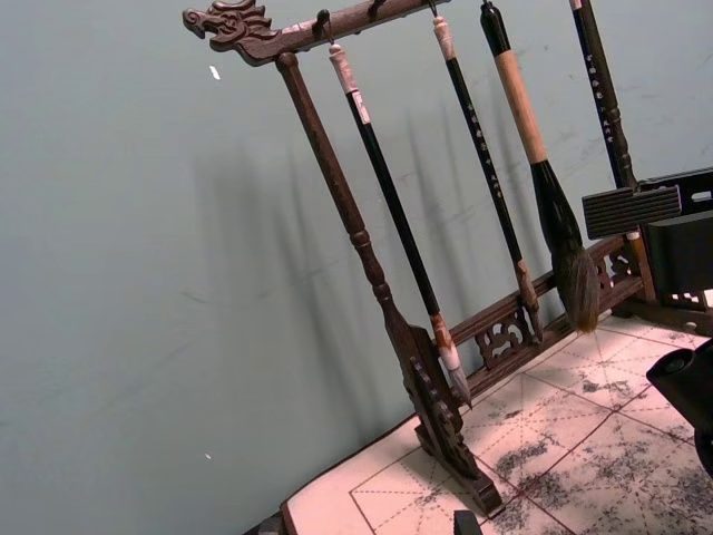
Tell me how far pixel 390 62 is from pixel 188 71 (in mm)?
163

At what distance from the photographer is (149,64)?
312 mm

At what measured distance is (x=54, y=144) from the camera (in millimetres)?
309

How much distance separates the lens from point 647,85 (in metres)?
0.438

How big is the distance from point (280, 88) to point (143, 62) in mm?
99

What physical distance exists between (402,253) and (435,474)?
179mm

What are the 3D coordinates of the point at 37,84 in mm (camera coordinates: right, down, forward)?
(-216, -126, 294)

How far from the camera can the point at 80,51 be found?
296mm

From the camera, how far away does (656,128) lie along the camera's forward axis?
0.456 m

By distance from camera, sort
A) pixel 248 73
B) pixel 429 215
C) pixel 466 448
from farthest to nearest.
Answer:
pixel 429 215, pixel 248 73, pixel 466 448

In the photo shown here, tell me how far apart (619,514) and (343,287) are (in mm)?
250

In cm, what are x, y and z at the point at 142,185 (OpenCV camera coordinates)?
(-16.5, -6.5, 33.7)

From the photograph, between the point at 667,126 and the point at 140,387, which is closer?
the point at 140,387

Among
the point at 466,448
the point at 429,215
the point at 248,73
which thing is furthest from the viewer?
the point at 429,215

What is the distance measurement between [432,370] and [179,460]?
23.4 centimetres

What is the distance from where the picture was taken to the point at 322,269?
39.0 cm

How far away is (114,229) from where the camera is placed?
341mm

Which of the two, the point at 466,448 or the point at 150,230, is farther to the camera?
the point at 150,230

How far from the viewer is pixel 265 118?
0.351m

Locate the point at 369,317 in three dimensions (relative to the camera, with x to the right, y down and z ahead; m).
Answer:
(0.013, 0.043, 0.398)

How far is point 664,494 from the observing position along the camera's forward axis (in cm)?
23.8

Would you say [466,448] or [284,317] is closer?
[466,448]

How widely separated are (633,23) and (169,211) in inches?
18.02
